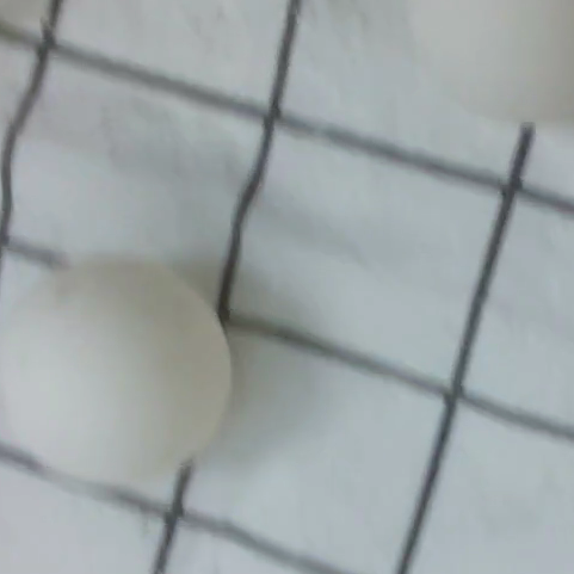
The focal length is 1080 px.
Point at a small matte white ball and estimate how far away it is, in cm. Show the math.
Pixel: (111, 368)
Edge pixels: (4, 402), (226, 343)
Span in the image = √((226 − 4)² + (402 − 343)²) = 230 px
Real span ≈ 4.8 cm
Depth = focal length × real span ÷ span in the image = 1080 × 4.8 ÷ 230 = 22.5 cm
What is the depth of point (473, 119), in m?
0.20
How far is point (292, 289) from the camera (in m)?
0.21
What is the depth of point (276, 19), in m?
0.20
